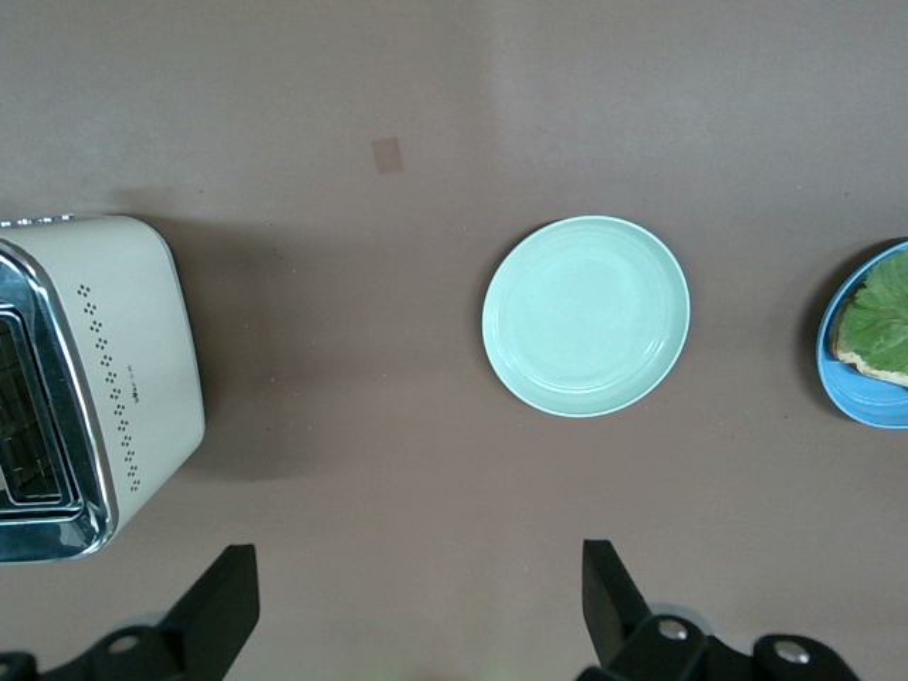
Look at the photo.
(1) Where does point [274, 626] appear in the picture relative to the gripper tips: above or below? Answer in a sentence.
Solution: Point [274, 626] appears below the gripper tips in the picture.
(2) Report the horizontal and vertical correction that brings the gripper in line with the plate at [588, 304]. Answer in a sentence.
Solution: The alignment correction needed for the plate at [588, 304] in the end effector's frame is 0.136 m to the right and 0.071 m up.
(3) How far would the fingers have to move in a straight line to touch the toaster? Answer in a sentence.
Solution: The gap between the jaw tips and the toaster is about 0.340 m.
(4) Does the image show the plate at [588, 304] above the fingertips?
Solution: Yes.
